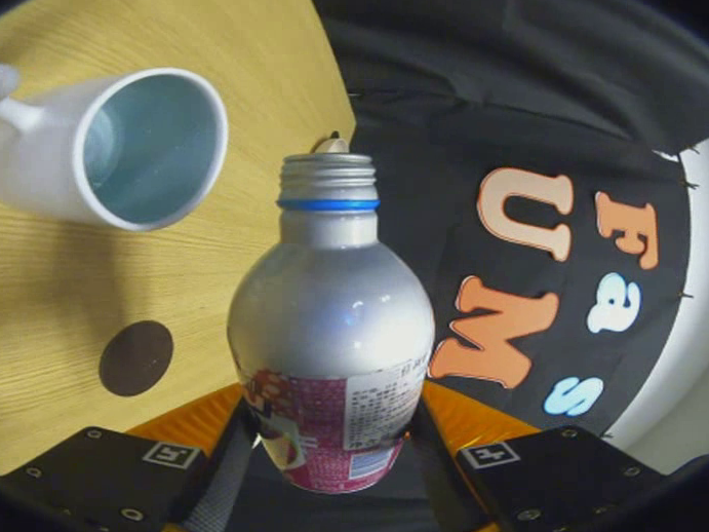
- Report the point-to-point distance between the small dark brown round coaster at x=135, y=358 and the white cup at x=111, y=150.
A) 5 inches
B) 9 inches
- B)
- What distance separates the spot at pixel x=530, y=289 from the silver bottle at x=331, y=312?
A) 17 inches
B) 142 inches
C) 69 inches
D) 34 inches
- D)
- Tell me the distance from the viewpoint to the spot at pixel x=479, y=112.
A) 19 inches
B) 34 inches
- B)
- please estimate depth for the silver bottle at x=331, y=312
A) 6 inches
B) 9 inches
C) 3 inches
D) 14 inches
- C)
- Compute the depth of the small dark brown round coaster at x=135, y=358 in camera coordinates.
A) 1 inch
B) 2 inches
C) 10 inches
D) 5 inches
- C)
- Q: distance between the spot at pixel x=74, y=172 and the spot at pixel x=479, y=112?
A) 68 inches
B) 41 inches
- B)
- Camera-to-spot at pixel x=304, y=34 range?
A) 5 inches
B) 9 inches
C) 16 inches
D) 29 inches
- C)
